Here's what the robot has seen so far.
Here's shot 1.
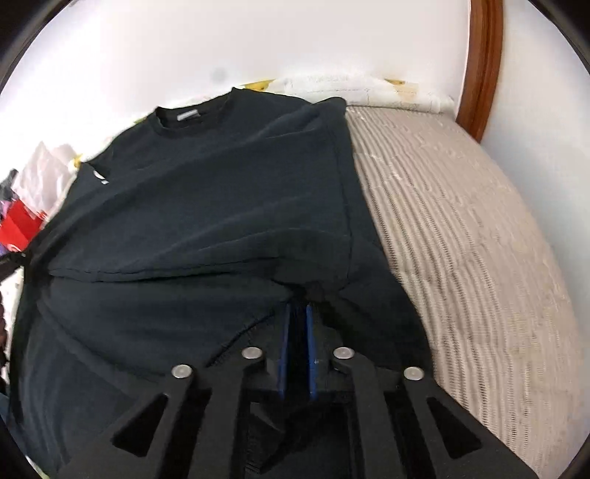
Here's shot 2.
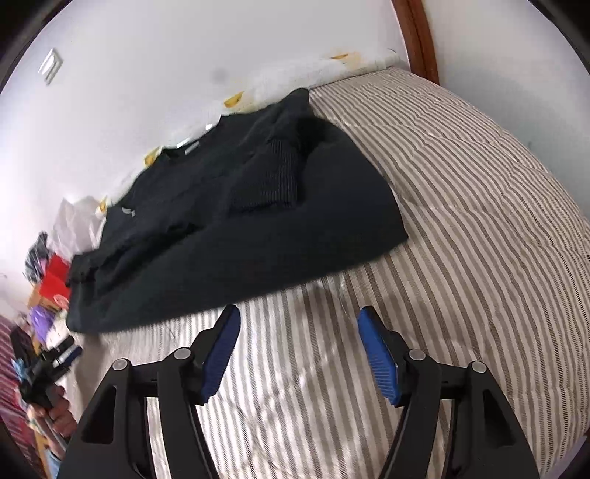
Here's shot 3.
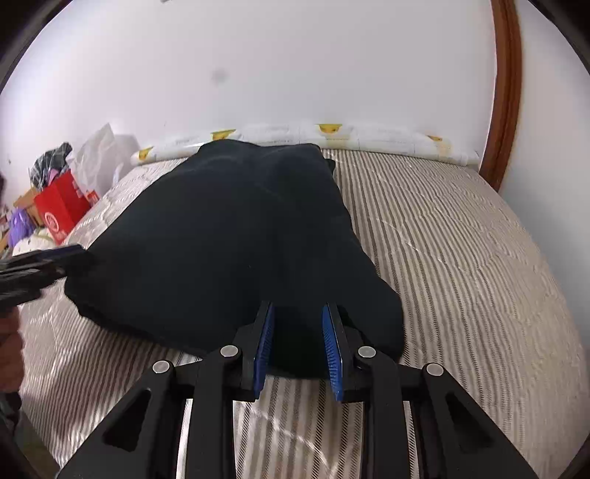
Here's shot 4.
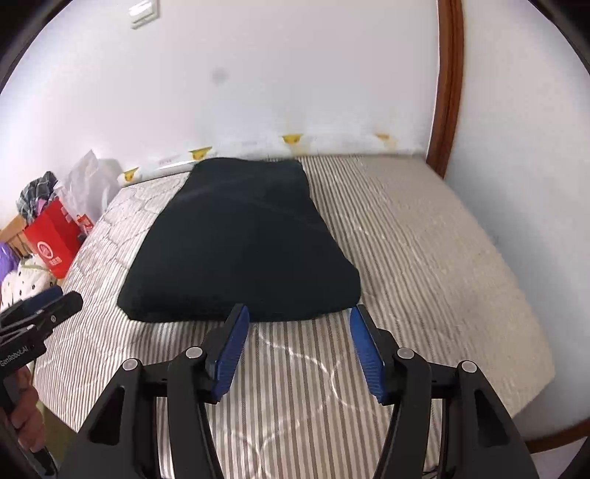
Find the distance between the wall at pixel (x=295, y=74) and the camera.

From the viewpoint of this photo, the wall at pixel (x=295, y=74) is 42.8 cm away.

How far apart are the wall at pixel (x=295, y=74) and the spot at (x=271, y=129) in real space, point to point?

Measured in 3D, the distance from the wall at pixel (x=295, y=74) to the spot at (x=271, y=129) is 16.1 cm.

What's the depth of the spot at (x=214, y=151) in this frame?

From the viewpoint of this photo, the spot at (x=214, y=151) is 51.7 cm away.

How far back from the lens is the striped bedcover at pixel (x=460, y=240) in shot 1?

The photo places the striped bedcover at pixel (x=460, y=240) in shot 1 at a depth of 16.7 cm.

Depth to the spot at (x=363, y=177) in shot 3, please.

Measured from the camera, the spot at (x=363, y=177) in shot 3 is 33.7 cm away.

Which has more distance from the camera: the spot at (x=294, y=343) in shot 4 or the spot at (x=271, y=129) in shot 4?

Depth comparison of the spot at (x=271, y=129) in shot 4 and the spot at (x=294, y=343) in shot 4: the farther is the spot at (x=271, y=129) in shot 4.

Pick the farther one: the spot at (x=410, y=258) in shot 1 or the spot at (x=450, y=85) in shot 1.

Measured from the camera, the farther of the spot at (x=410, y=258) in shot 1 and the spot at (x=450, y=85) in shot 1 is the spot at (x=450, y=85) in shot 1.

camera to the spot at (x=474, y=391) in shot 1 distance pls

The spot at (x=474, y=391) in shot 1 is at a depth of 10.1 cm.

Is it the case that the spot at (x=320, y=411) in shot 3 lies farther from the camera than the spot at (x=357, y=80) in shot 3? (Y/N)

N

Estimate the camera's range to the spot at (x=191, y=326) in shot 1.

From the look of it, the spot at (x=191, y=326) in shot 1 is 12.9 cm from the camera.

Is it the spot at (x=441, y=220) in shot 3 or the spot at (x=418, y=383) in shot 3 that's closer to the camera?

In the comparison between the spot at (x=441, y=220) in shot 3 and the spot at (x=418, y=383) in shot 3, the closer to the camera is the spot at (x=418, y=383) in shot 3.

